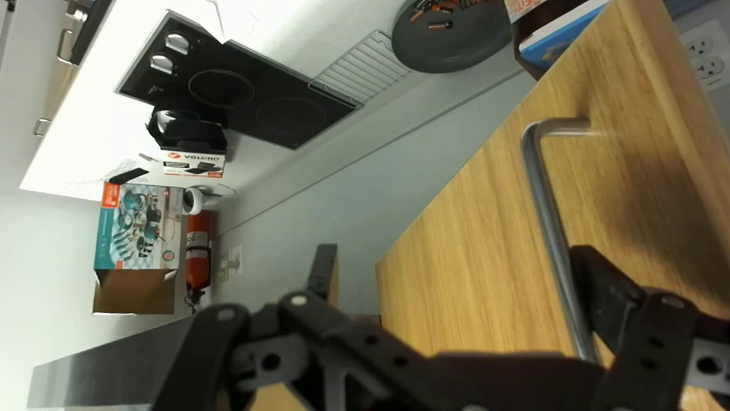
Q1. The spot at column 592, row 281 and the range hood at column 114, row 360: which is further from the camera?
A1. the range hood at column 114, row 360

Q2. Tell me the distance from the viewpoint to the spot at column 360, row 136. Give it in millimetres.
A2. 1147 millimetres

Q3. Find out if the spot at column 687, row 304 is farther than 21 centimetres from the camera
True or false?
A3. false

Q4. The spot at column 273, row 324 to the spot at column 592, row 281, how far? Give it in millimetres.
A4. 103 millimetres

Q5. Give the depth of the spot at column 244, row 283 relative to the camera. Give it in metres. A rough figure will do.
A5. 1.46 metres

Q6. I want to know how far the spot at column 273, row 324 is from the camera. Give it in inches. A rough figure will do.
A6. 4 inches

